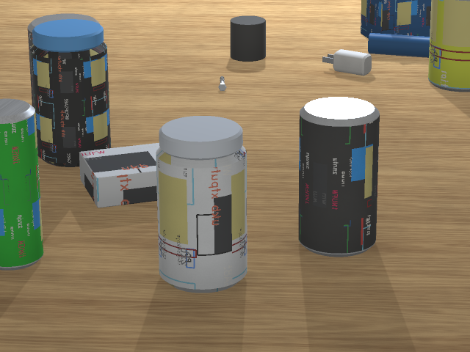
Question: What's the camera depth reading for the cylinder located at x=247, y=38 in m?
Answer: 1.78

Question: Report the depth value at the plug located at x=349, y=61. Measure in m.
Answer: 1.73

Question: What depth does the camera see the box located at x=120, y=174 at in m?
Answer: 1.36

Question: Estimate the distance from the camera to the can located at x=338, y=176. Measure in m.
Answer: 1.23

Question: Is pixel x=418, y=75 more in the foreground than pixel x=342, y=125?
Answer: no

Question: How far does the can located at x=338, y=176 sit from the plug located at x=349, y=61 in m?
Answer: 0.52

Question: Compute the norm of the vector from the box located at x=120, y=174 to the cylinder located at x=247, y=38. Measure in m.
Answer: 0.46

